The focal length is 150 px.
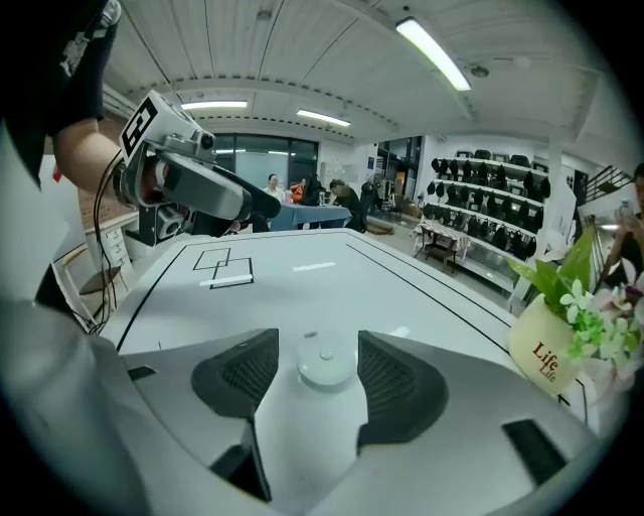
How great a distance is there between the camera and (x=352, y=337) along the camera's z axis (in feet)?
0.505

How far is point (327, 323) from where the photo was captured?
0.561 ft

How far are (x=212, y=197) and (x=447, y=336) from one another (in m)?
0.292

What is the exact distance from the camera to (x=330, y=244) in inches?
16.59

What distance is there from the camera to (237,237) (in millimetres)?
420

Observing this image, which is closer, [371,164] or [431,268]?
[431,268]

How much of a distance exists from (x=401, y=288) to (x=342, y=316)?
0.132 meters

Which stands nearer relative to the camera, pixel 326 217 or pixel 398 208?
pixel 326 217

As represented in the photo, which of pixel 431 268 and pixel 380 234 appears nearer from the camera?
pixel 431 268

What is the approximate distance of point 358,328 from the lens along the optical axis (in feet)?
0.543

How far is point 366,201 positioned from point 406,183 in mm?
4386

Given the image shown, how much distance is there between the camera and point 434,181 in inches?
86.82

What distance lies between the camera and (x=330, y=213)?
168.2cm

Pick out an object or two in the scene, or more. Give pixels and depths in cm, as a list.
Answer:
- tape measure (324,362): 12.4 cm

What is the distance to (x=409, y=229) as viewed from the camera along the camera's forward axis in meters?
3.613

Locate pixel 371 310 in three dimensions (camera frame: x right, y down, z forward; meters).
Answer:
(0.070, 0.073, 0.193)

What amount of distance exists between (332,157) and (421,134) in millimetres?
2638

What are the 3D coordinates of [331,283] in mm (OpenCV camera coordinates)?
(19, 45, 247)
